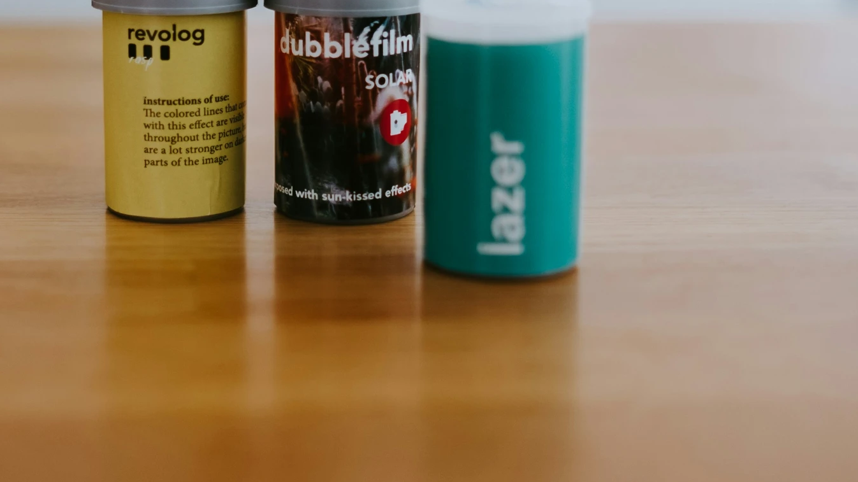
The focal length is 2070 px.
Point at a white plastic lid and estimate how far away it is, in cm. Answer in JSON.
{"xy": [504, 16], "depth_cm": 38.1}
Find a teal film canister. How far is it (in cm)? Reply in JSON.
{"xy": [503, 130], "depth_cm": 38.3}
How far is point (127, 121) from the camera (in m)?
0.417
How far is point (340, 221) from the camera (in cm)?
41.5
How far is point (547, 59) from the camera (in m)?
0.382
